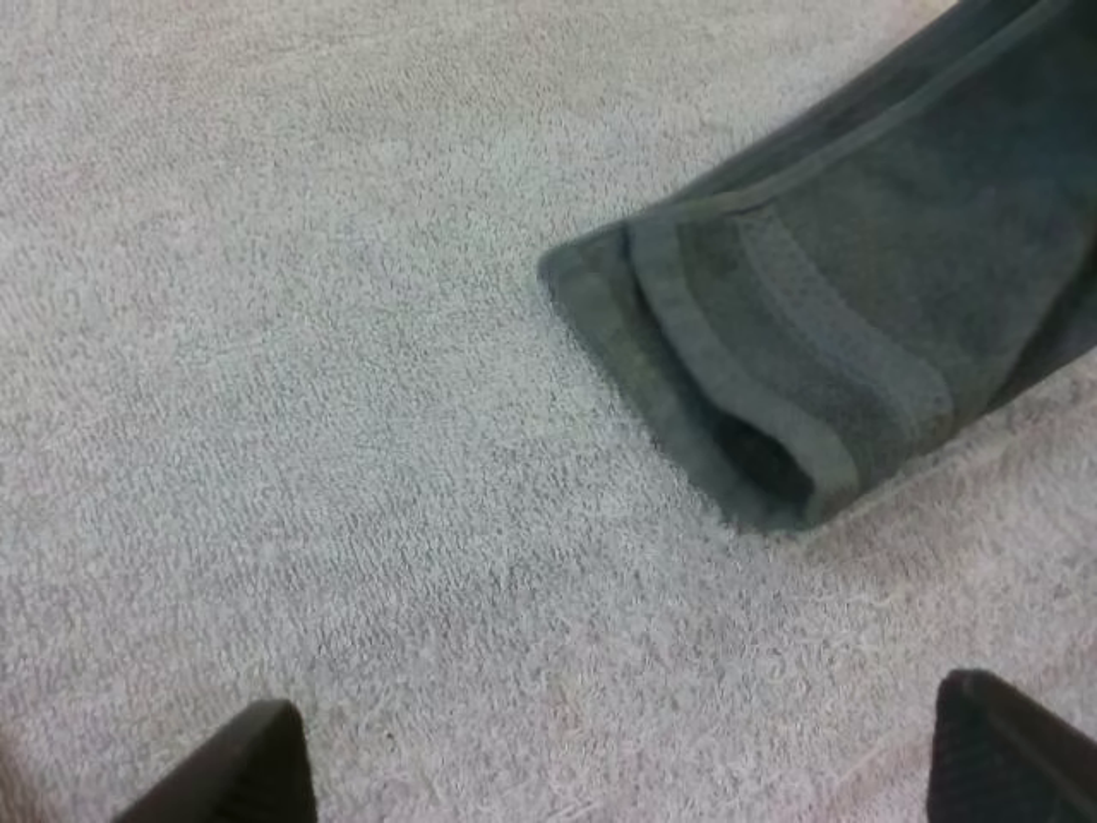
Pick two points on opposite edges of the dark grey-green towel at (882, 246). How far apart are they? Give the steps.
Physical size ≈ 12.7 cm
Opposite edges: (804, 117), (983, 412)
Size in pixels = √((983 − 804)² + (412 − 117)²) = 345 px
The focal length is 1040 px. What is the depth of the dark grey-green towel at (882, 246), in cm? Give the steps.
Distance = focal length × physical size / size in pixels = 1040 × 12.7 / 345 = 38.3 cm
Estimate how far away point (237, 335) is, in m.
0.299
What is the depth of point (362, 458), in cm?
29.9
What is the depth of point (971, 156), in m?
0.401
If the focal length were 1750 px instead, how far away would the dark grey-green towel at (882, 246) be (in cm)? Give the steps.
Distance = focal length × physical size / size in pixels = 1750 × 12.7 / 345 = 64.4 cm
